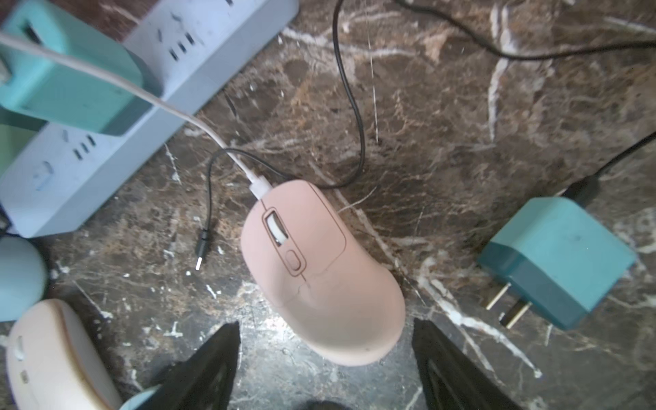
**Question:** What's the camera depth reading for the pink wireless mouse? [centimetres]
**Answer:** Around 11.1 cm.

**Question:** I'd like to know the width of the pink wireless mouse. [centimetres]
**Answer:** About 5.2 cm.

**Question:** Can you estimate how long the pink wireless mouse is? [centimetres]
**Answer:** Best guess, 10.1 cm.

